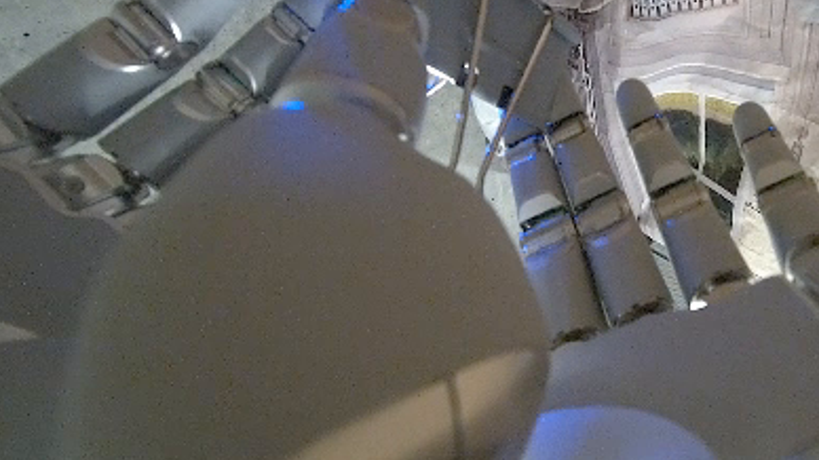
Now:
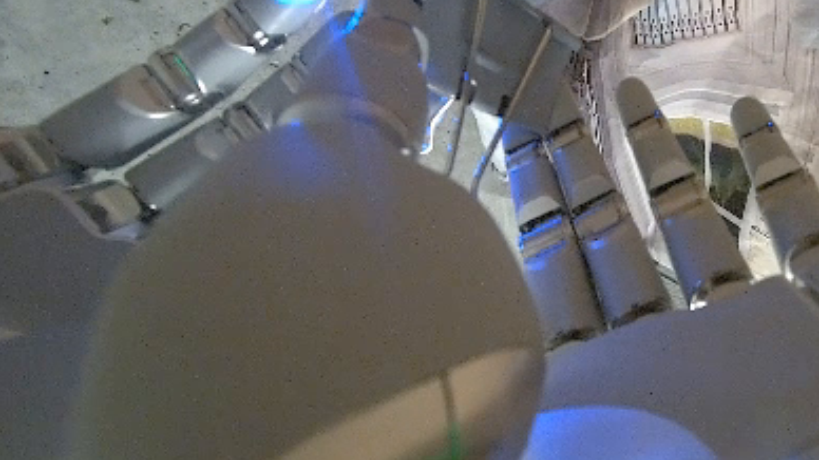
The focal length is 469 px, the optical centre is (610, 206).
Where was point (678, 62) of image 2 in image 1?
[675, 35]
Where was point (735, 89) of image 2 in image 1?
[732, 64]
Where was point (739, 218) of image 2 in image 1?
[733, 194]
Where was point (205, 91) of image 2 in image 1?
[180, 39]
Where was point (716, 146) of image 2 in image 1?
[711, 122]
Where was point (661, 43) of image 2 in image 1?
[657, 15]
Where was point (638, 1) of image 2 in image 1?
out of view
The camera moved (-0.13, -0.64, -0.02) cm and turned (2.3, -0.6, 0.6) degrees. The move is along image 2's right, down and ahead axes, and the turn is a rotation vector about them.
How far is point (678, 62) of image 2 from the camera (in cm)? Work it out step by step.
Match in image 1: (675, 35)
Lens distortion: small, but non-square pixels can throw off triangulation
Depth ≈ 62.0 cm
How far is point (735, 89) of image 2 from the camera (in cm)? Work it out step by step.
Match in image 1: (732, 64)
Lens distortion: small, but non-square pixels can throw off triangulation
Depth ≈ 61.8 cm
